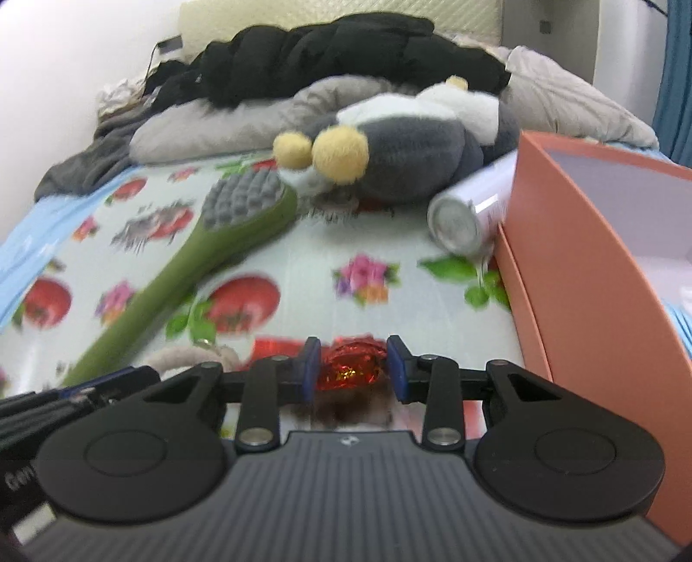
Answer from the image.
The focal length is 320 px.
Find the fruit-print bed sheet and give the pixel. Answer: [303, 241]
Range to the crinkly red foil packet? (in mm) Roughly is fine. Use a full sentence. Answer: The crinkly red foil packet sits 136 millimeters from the camera.
